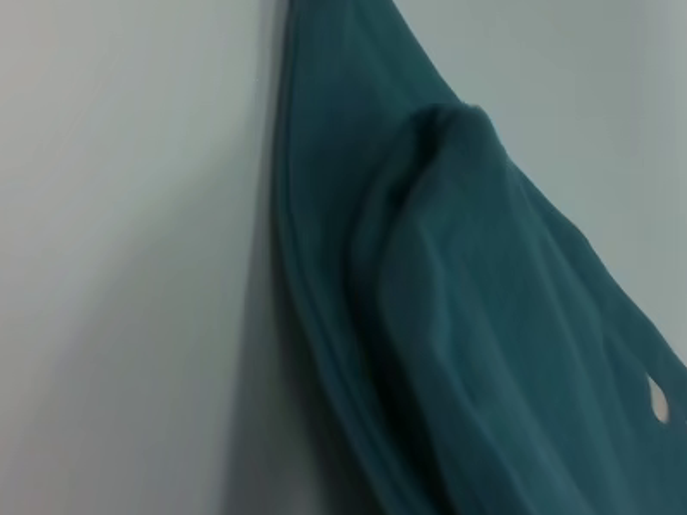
Could you work out the distance between point 441,193 and point 167,359? Give it in inches.
Answer:
The distance separating point 441,193 and point 167,359 is roughly 5.2 inches.
How do point 23,493 and point 441,193 compare, which is closer to the camera?
Answer:
Of point 441,193 and point 23,493, the one nearer the lens is point 23,493.
Is point 167,359 nearer the camera than point 391,481, or is it the reverse?
Answer:
Between point 391,481 and point 167,359, the nearer to the camera turns out to be point 167,359.
Which sits in front relative to the camera, point 202,355 or point 625,310?
Answer:
Depth-wise, of point 202,355 and point 625,310, the nearer is point 202,355.
need distance point 23,493 to point 202,355
Give it in inches.
Answer:
distance from point 23,493 to point 202,355 is roughly 2.1 inches
I'm wondering how far point 625,310 is from point 643,264. Give it in inches.
Answer:
The real-world distance between point 643,264 and point 625,310 is approximately 2.3 inches.
Need depth of point 643,264 from the camera. Give it in inches.
Answer:
The camera is separated from point 643,264 by 19.1 inches.
